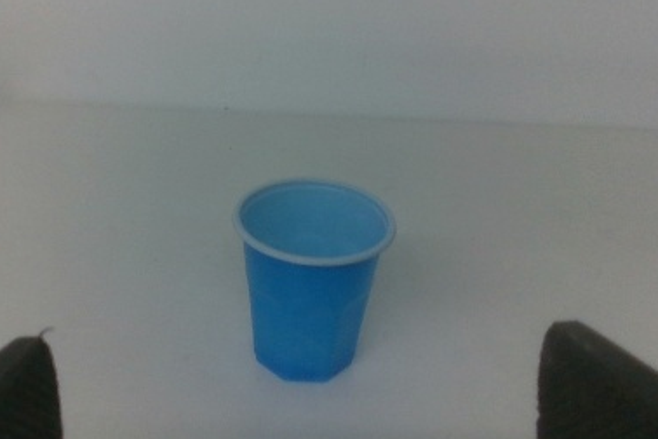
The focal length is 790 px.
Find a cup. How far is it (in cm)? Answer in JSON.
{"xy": [314, 277], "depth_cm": 32.6}
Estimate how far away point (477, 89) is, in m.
0.631
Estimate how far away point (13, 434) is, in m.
0.099
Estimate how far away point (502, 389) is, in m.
0.366
